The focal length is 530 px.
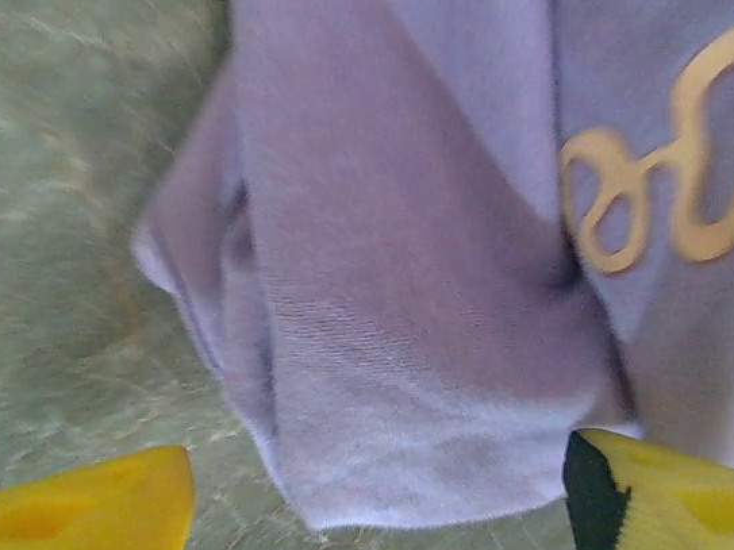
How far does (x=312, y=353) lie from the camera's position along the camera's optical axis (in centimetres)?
9.7

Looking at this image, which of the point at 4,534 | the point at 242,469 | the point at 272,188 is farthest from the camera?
the point at 242,469

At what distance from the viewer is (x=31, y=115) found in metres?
0.09

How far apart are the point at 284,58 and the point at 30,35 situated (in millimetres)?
43

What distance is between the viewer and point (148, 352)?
0.356ft

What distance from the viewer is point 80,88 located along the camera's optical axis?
0.09 metres

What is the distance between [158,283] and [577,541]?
89 mm

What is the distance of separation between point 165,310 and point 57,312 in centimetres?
1.9

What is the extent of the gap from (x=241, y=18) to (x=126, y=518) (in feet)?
0.27

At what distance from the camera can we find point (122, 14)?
9.2 cm

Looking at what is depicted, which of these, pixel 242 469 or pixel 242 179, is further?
pixel 242 469

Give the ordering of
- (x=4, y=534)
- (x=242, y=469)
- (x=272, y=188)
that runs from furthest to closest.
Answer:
(x=242, y=469) > (x=272, y=188) > (x=4, y=534)

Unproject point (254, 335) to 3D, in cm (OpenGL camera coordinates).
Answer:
(-2.1, -1.1, -10.1)

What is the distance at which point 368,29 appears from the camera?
0.10m

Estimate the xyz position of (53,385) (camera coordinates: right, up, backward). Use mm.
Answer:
(-61, -22, -104)

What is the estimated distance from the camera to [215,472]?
0.397 feet

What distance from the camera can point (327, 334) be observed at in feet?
0.32

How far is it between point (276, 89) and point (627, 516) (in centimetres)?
8.5

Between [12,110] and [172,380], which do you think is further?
[172,380]

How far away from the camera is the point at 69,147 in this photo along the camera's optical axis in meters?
0.10

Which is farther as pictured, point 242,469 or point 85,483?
point 242,469

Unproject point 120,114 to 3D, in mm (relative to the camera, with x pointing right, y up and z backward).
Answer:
(-45, 29, -96)

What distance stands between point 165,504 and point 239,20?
0.08 meters
